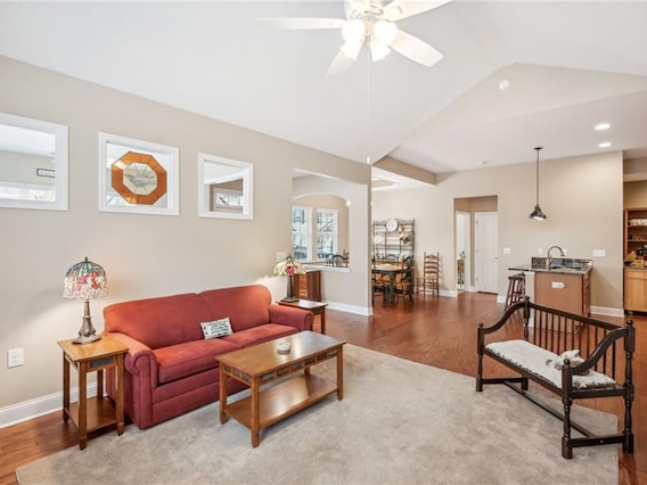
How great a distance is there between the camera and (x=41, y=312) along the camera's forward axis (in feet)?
9.19

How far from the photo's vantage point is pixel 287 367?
255 centimetres

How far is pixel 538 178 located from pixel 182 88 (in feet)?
22.1

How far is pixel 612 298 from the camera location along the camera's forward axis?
6.19 metres

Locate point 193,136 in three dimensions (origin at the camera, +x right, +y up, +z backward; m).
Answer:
(-1.41, 1.16, -3.75)

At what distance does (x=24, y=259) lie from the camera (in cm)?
272

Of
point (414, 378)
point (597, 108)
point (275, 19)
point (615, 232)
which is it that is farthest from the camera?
point (615, 232)

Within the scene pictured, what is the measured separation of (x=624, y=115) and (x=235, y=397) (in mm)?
5781

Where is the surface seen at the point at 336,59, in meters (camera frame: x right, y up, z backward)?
(0.10, 1.37, -2.57)

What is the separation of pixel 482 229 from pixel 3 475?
9185 millimetres

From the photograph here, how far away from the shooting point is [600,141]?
218 inches

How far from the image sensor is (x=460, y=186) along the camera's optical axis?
317 inches

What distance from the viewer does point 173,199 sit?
143 inches

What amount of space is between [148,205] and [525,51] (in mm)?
4484

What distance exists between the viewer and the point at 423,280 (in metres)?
8.54

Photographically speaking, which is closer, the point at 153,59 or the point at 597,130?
the point at 153,59

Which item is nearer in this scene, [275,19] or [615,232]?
[275,19]

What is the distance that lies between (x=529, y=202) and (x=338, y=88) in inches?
201

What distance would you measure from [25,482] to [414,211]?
326 inches

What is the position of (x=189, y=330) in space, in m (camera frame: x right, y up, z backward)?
(-1.30, -0.86, -3.37)

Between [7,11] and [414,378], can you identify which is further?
[414,378]

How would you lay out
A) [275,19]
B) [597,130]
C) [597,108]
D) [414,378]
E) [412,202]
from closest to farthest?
[275,19] < [414,378] < [597,108] < [597,130] < [412,202]

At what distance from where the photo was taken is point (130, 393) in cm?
263
